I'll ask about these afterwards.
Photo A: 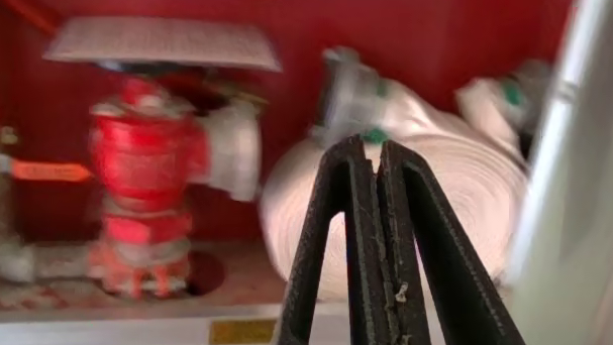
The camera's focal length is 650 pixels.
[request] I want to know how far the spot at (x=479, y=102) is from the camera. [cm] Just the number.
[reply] 72.5
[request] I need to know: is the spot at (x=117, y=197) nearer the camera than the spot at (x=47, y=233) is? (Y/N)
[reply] Y
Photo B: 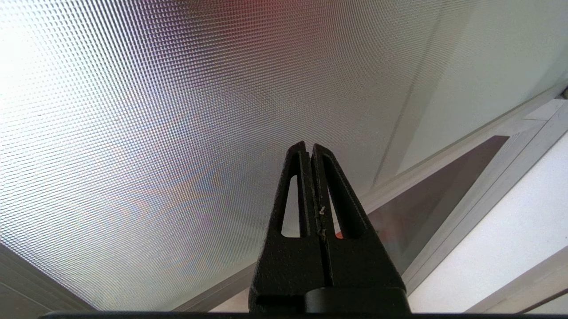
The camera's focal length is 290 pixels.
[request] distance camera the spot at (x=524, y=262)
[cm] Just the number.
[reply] 51.5
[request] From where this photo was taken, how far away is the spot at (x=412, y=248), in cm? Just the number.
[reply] 74.6
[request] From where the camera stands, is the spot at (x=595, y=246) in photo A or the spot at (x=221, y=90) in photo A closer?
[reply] spot at (x=595, y=246) in photo A
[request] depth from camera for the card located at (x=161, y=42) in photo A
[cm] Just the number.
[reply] 61.2
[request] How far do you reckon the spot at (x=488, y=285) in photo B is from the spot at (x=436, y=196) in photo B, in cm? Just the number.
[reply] 22.1
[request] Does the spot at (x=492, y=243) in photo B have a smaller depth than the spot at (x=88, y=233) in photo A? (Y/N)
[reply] Y
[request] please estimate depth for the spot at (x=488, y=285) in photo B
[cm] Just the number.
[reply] 59.9
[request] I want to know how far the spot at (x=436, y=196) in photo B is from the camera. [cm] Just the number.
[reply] 58.9
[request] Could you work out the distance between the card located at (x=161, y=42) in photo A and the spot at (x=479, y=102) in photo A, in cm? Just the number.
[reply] 34.8
